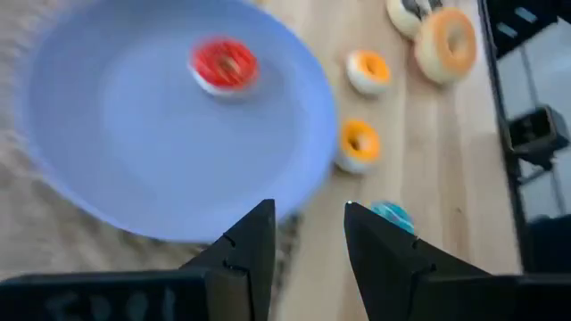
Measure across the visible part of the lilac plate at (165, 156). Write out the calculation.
Physical span ≈ 20.3 cm
Edge pixels: (18, 120), (335, 120)
Span in pixels = 335 − 18 = 317 px
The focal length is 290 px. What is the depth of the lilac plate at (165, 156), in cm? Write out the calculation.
Depth = focal length × physical span ÷ span in pixels = 290 × 20.3 ÷ 317 = 18.6 cm
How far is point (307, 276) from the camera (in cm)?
20.4
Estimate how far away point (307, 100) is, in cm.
24.4
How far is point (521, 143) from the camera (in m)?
0.33
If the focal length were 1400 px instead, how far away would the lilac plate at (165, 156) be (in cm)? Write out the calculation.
Depth = focal length × physical span ÷ span in pixels = 1400 × 20.3 ÷ 317 = 89.7 cm
